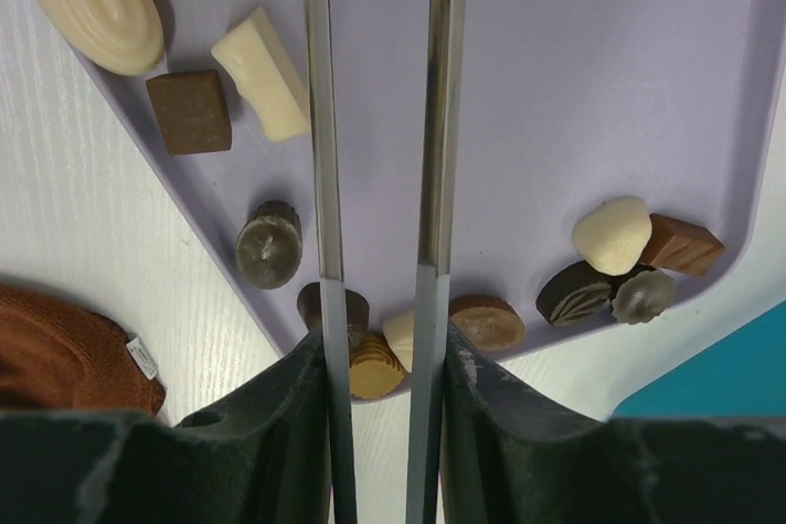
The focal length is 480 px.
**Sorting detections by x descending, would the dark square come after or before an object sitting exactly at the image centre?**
after

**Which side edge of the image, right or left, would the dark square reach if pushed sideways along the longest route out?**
right

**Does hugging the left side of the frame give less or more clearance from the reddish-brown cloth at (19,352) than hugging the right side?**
less

